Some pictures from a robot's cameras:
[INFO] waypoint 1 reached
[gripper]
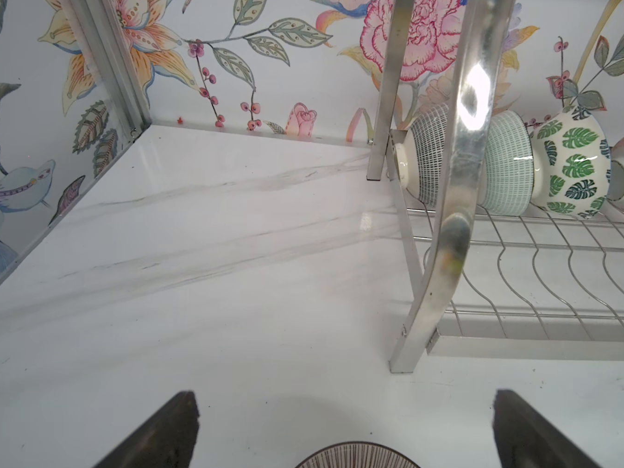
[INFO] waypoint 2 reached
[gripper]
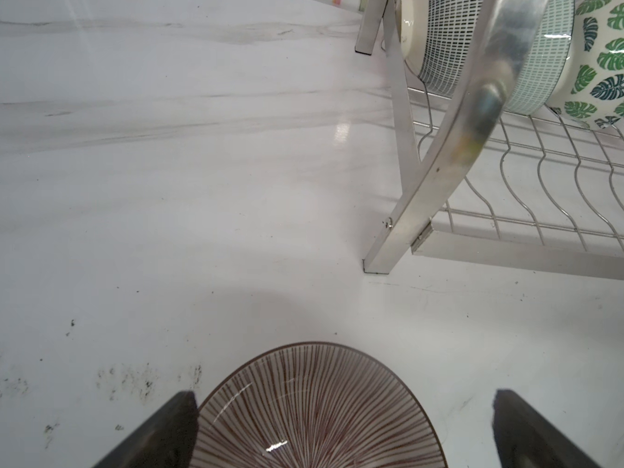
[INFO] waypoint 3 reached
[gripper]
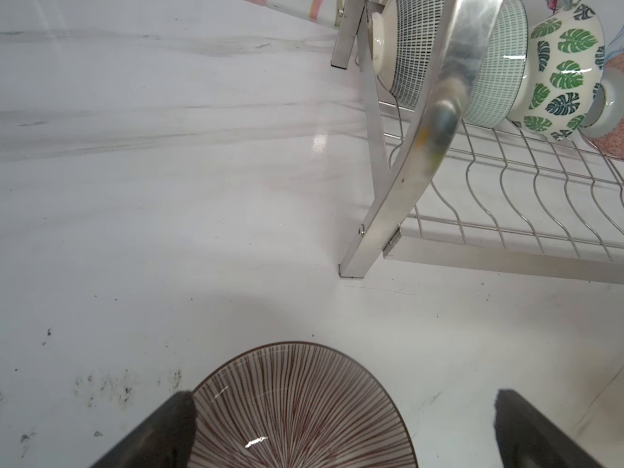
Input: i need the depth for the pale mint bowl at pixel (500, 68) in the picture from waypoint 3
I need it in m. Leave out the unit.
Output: 0.255
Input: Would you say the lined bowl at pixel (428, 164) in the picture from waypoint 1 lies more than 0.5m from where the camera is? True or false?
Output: False.
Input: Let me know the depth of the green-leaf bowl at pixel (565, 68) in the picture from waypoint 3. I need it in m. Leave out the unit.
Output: 0.259
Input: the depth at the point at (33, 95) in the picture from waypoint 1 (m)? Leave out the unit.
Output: 0.417
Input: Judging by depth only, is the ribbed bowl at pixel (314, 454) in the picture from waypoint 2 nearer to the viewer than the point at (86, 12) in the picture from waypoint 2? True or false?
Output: True.
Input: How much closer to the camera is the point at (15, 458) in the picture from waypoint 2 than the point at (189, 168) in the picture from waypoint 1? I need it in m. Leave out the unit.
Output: 0.293
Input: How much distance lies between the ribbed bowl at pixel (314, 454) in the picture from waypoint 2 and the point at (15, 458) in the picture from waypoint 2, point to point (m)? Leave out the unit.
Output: 0.141
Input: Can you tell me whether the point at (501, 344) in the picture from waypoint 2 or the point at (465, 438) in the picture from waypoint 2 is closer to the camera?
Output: point at (465, 438) in the picture from waypoint 2
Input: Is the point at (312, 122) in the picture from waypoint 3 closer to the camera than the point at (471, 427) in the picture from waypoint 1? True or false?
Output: False.
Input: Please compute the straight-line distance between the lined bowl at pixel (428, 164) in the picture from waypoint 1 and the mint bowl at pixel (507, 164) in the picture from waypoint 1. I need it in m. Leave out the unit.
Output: 0.080
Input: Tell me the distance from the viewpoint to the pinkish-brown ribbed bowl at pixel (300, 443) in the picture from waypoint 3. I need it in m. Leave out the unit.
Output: 0.175
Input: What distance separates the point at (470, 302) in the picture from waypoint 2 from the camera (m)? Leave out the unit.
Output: 0.231
